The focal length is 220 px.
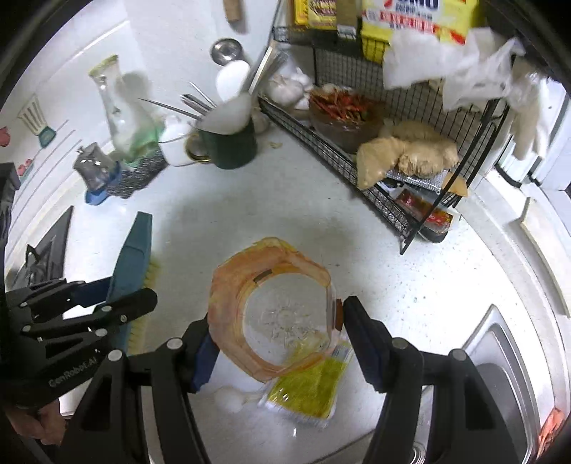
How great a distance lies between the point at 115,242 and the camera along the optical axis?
0.932ft

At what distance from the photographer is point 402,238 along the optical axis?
0.244m

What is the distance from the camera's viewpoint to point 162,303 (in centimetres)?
23.0

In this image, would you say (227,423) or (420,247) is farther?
(420,247)

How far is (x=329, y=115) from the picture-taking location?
0.267m

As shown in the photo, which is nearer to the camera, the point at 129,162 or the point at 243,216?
the point at 243,216

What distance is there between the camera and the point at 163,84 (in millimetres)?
284

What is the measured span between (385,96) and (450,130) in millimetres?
108

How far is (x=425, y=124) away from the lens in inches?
8.10

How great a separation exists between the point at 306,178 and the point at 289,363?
0.877ft

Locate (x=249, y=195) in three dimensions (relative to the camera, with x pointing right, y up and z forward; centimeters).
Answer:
(-5.0, 7.0, 29.9)

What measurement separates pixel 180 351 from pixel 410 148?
0.867 ft

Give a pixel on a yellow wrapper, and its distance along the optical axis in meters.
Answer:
(307,389), 0.170 meters

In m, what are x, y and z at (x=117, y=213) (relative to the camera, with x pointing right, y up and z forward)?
(-0.313, 0.059, 0.318)

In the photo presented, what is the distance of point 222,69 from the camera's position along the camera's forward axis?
28.8 centimetres

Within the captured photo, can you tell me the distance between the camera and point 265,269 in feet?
0.301

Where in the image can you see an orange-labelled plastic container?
(275, 303)

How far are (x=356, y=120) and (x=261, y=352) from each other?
0.950 feet
